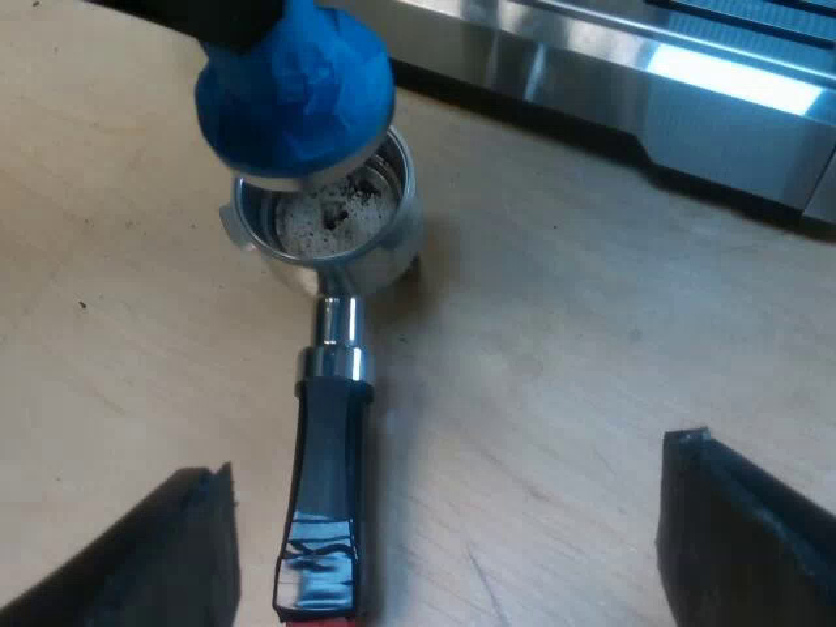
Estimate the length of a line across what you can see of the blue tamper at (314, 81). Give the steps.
True size ≈ 5.0 cm
Edge pixels: (206, 142), (383, 43)
Apparent size = √((383 - 206)² + (142 - 43)²) = 203 px
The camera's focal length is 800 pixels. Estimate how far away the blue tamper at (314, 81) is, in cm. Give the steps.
Distance from the camera = focal length × true size / apparent size = 800 × 5.0 / 203 = 19.7 cm
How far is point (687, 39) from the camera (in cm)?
27.7
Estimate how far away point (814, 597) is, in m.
0.074
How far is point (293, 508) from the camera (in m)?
0.241
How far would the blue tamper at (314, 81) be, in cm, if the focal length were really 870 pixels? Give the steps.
Distance from the camera = focal length × true size / apparent size = 870 × 5.0 / 203 = 21.4 cm
